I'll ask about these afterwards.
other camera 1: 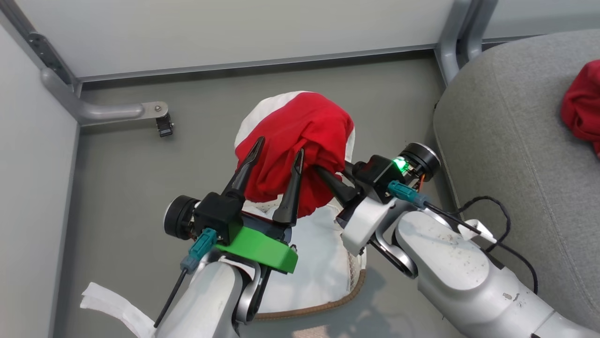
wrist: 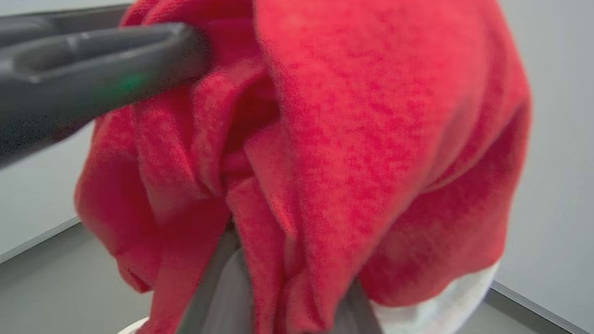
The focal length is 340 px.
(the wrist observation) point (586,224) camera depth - 517 mm
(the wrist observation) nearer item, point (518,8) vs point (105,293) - point (518,8)
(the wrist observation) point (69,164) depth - 562 mm
